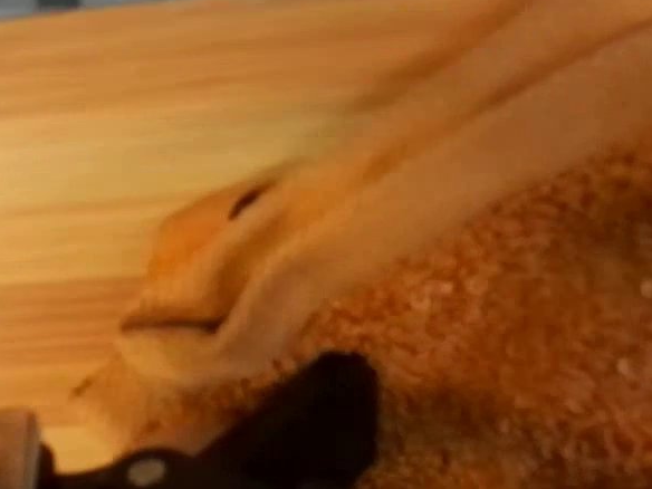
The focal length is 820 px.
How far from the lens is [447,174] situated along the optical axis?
0.390 feet

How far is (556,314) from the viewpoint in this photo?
123 millimetres

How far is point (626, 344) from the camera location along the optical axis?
12.0cm

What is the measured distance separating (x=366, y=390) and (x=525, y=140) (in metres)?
0.047

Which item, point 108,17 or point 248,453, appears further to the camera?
point 108,17

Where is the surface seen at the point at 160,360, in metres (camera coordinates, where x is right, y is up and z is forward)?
(-0.027, -0.019, 0.140)

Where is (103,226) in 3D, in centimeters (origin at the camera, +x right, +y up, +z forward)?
(-3.7, 0.3, 14.4)

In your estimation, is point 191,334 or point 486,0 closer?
point 486,0

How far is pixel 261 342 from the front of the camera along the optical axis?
134 mm

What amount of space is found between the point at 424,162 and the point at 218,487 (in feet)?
0.173

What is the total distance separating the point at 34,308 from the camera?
153 mm

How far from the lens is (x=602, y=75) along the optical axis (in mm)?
109

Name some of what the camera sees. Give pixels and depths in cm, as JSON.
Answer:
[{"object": "orange cloth", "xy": [604, 280], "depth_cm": 11.9}]

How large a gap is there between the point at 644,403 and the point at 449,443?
32 millimetres

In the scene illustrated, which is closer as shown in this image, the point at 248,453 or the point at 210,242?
the point at 248,453

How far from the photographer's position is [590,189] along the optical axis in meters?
0.117

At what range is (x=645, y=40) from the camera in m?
0.106
